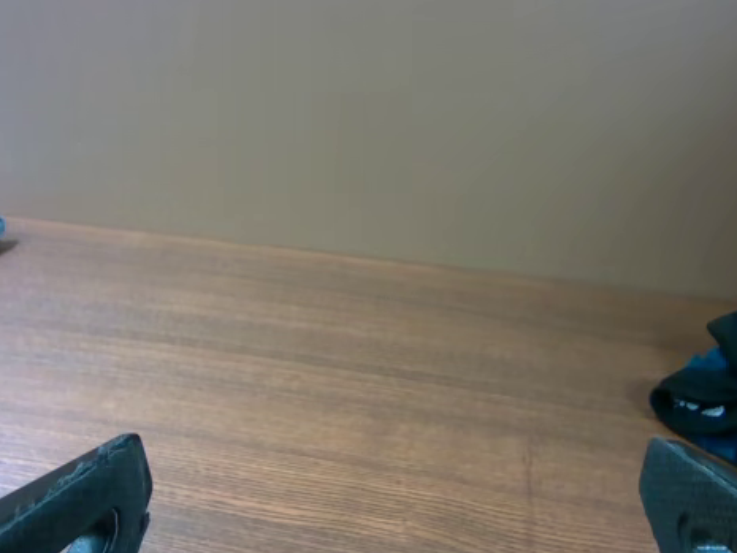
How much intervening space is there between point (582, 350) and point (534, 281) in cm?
14.3

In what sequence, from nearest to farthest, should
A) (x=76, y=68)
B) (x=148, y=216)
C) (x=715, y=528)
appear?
(x=715, y=528)
(x=76, y=68)
(x=148, y=216)

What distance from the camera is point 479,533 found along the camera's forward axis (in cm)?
29.5

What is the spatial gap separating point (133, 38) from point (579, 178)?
1.632ft

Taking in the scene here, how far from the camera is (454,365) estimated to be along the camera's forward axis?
0.444 metres

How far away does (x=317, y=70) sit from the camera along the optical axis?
1.763ft

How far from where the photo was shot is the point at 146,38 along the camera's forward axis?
0.558 meters

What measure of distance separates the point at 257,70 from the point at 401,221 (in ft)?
0.734

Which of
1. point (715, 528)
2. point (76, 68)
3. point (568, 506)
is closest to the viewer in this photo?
point (715, 528)

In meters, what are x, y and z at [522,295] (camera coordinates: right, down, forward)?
(0.173, 0.021, 0.568)

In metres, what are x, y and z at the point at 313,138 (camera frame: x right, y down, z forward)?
(-0.060, -0.152, 0.573)

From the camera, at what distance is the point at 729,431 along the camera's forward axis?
347 millimetres

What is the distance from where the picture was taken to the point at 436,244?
603mm

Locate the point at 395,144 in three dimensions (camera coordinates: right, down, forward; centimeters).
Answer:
(3.0, -14.3, 55.8)

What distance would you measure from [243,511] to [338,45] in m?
0.432

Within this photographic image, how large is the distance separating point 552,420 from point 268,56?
447 mm

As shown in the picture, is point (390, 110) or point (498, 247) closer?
point (390, 110)

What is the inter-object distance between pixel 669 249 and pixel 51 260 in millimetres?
684

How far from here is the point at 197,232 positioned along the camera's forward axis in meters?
0.659

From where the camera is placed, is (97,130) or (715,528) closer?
(715,528)

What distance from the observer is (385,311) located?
0.521 m

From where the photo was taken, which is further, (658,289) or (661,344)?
(658,289)

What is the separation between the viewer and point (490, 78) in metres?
0.506
